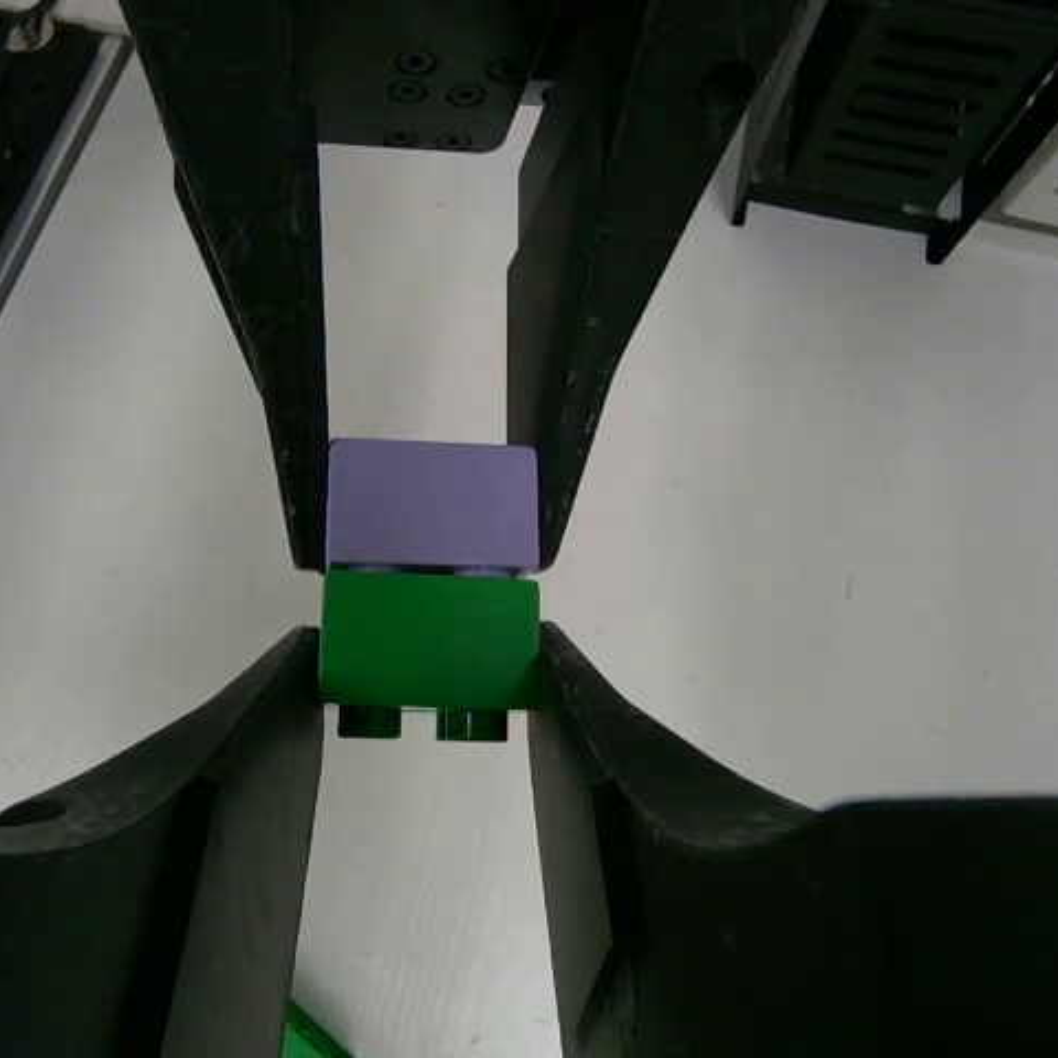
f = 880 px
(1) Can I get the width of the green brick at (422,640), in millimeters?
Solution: About 19 mm across.
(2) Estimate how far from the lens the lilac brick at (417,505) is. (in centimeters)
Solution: Close to 13 cm.
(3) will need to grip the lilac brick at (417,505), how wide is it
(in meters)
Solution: Best guess: 0.02 m.
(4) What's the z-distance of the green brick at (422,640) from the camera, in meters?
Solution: The green brick at (422,640) sits about 0.13 m away.
